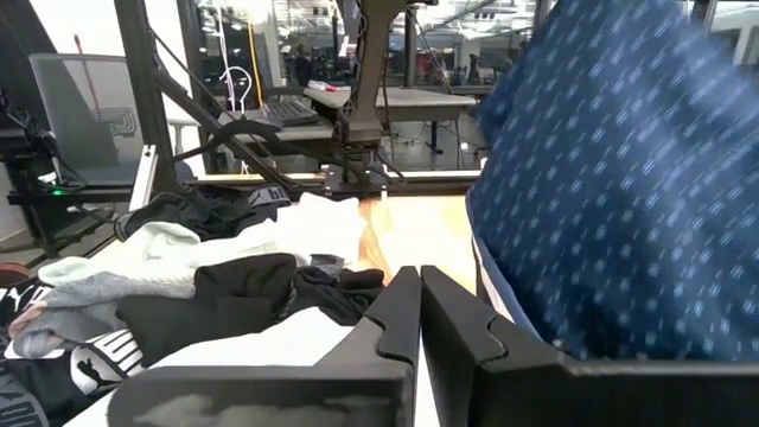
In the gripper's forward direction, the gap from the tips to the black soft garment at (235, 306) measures 20.5cm.
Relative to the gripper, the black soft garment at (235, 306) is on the left.
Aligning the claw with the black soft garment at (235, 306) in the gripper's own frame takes 15.1cm left and 14.8cm down.
